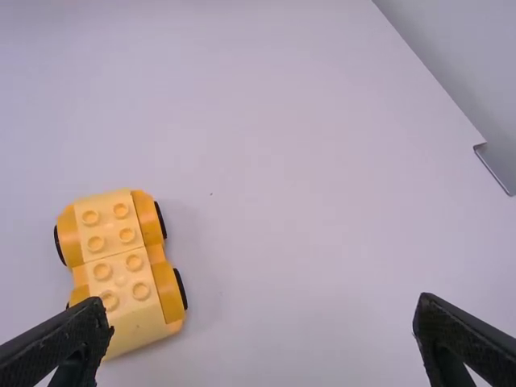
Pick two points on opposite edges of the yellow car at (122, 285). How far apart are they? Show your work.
Physical span ≈ 8.9 cm
Endpoints: (95, 195), (141, 345)
Apparent span = √((141 − 95)² + (345 − 195)²) = 157 px
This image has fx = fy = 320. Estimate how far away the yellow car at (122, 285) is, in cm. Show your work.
Depth = focal length × physical span / apparent span = 320 × 8.9 / 157 = 18.1 cm
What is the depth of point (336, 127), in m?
0.31
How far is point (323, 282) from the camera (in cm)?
23.2
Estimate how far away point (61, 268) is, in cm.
19.7
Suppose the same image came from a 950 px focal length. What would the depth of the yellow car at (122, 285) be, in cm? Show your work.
Depth = focal length × physical span / apparent span = 950 × 8.9 / 157 = 53.9 cm
